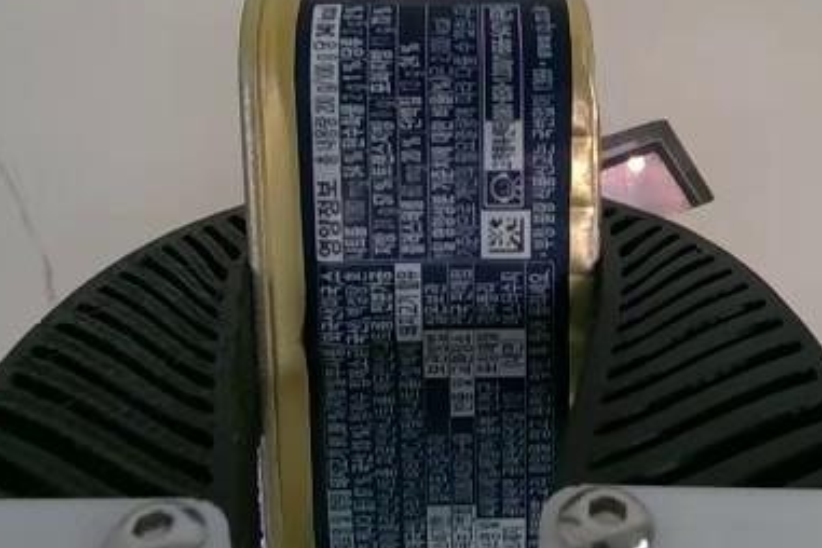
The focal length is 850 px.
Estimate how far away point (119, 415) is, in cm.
8.7
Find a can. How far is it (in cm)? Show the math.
Pixel: (419, 124)
Edges: (255, 285), (591, 268)
Size in pixels = √((591 − 255)² + (285 − 268)²) = 336 px
Real size ≈ 4.5 cm
Depth = focal length × real size / size in pixels = 850 × 4.5 / 336 = 11.4 cm
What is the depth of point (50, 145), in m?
0.389
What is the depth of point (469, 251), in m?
0.113
